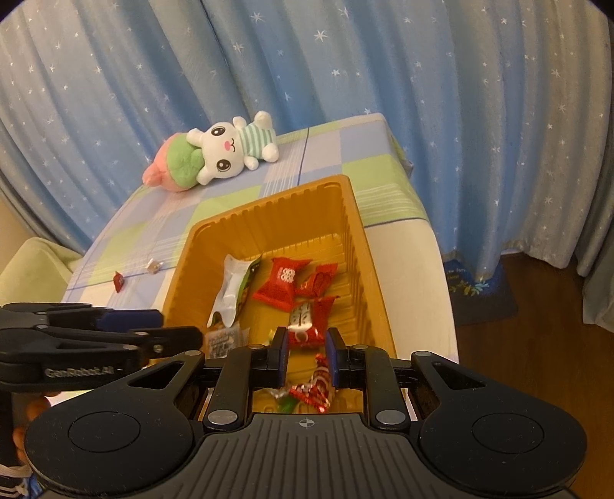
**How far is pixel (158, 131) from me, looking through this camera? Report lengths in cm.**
around 74.6 centimeters

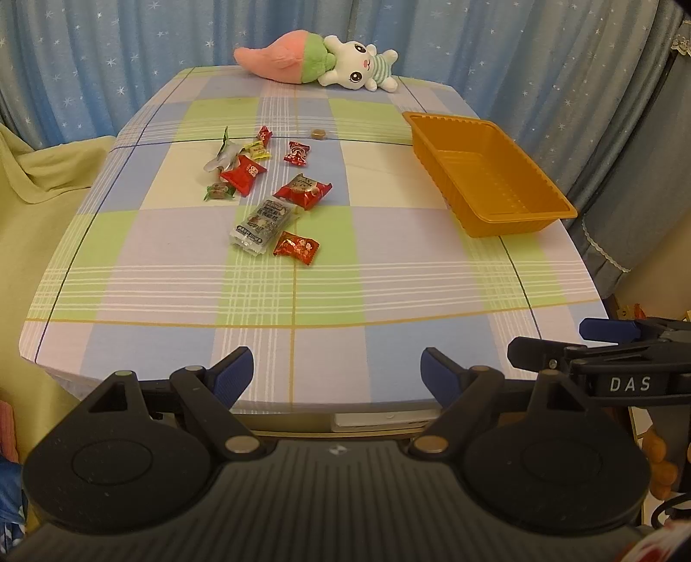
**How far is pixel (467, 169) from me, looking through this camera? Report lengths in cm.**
around 52.6 centimeters

